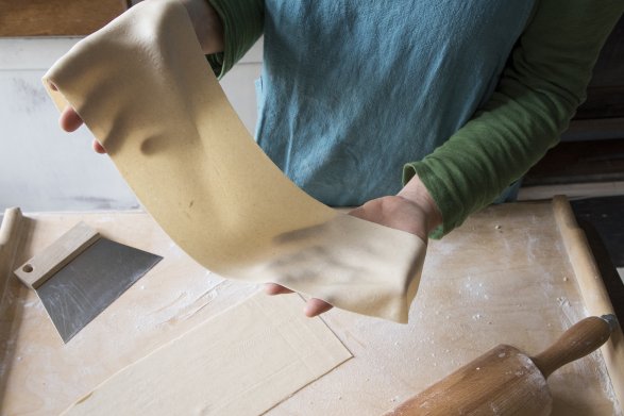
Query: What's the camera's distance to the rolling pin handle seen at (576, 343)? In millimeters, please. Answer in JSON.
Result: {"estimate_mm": 816}
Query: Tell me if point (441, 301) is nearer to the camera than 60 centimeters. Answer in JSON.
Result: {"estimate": false}
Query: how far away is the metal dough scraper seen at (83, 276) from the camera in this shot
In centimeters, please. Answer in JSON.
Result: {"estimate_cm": 92.2}
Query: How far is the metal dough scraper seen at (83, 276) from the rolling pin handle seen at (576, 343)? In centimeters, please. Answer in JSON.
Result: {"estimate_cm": 52.4}
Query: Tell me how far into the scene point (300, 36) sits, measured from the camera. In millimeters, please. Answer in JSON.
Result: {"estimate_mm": 836}
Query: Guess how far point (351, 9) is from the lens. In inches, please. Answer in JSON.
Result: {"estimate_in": 32.0}
